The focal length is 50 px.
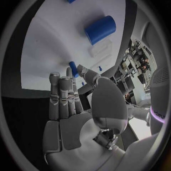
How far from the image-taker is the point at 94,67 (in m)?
0.21

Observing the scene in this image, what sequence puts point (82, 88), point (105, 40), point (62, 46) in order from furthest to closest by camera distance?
point (82, 88) > point (105, 40) > point (62, 46)

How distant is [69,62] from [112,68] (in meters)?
0.35

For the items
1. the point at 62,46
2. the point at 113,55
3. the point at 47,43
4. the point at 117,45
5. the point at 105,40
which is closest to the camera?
the point at 47,43

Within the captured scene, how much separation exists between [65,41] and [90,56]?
0.300 feet

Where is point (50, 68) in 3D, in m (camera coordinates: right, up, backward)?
(-0.101, 0.041, -0.116)

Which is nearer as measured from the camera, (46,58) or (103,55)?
(46,58)

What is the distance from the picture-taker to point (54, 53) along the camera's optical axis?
0.294 ft

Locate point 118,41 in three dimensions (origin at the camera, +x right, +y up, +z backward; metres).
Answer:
(0.128, 0.130, -0.122)

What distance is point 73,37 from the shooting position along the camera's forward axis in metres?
0.08

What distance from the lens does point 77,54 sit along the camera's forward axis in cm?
12.5

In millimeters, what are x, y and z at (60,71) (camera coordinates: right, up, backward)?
(-83, 39, -150)

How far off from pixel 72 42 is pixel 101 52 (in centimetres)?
10.6

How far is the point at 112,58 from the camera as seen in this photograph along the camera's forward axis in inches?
8.07

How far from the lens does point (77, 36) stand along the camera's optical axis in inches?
3.21

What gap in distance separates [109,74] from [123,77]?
94.7cm

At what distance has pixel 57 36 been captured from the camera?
6.5 centimetres

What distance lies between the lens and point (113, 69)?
377mm

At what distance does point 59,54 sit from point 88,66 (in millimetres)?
124

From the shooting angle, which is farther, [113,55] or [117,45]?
[113,55]

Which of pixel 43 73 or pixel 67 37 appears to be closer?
pixel 67 37

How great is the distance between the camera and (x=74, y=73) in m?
0.12

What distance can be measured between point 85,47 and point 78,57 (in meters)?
0.03
